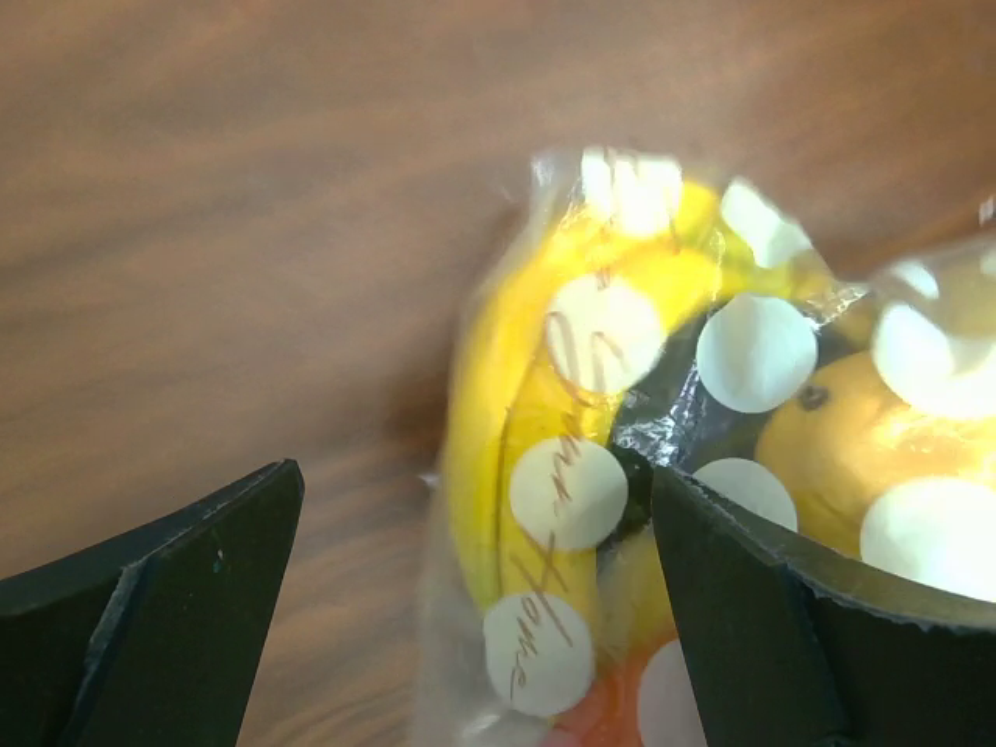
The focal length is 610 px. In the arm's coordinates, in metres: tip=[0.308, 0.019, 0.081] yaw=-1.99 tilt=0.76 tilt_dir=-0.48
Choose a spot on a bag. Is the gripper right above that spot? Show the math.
Bag: pixel (662, 322)
Going straight down, the gripper lands at: (474, 475)
Gap right in the picture ≈ 0.048 m
Gap up in the picture ≈ 0.038 m
Picture right, in the arm's axes = (cos(yaw), sin(yaw)) = (cos(-1.99), sin(-1.99)) = (-0.407, -0.913)
Picture up, in the arm's axes = (-sin(yaw), cos(yaw)) = (0.913, -0.407)
Move = gap right × picture right + gap up × picture up = 0.048 × (-0.407, -0.913) + 0.038 × (0.913, -0.407) = (0.015, -0.059) m
Target = tip + move = (0.308, 0.019) + (0.015, -0.059) = (0.323, -0.040) m
Length of the move = √(0.015² + (-0.059)²) = 0.061 m
Lined up (within 0.02 m)? 0.061 ≥ 0.02, so no
